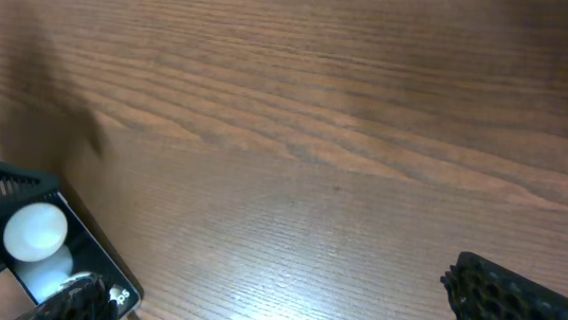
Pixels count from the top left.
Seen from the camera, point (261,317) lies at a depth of 11.1 inches.
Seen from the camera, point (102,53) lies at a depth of 13.7 inches.
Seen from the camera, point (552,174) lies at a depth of 9.8 inches.
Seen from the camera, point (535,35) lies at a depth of 10.2 inches.
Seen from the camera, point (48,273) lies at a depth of 12.2 inches.
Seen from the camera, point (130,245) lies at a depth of 12.5 inches.
